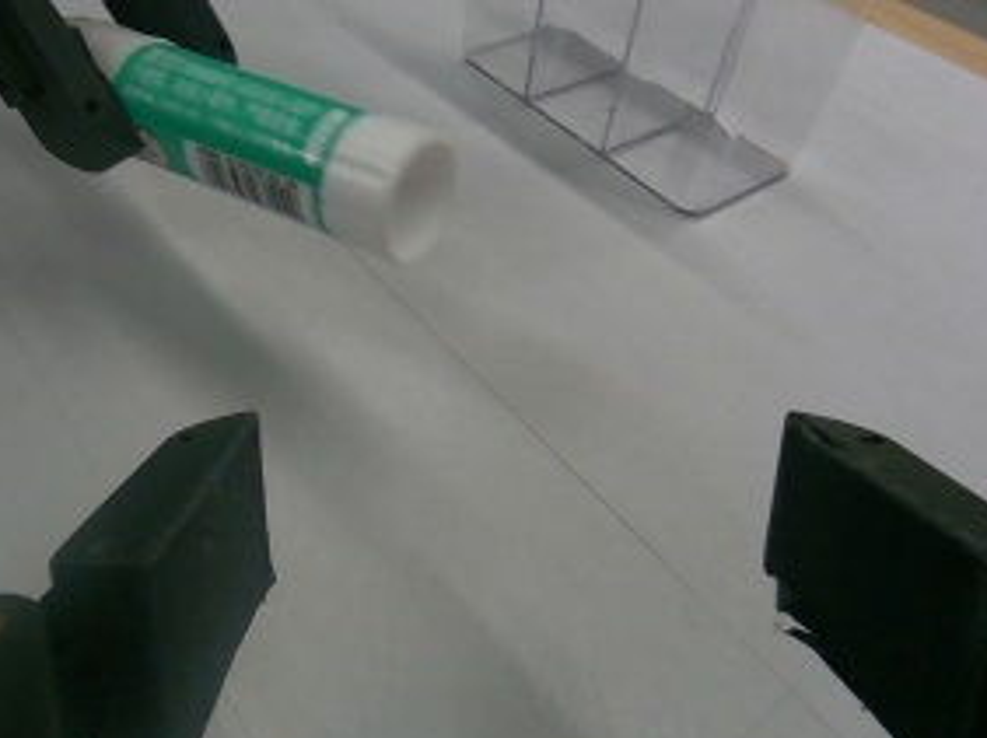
Tell me how wide the small bottle is. 2.3cm
Camera distance of the small bottle? 13.9cm
Estimate the physical length of the small bottle from the picture. 7.0cm
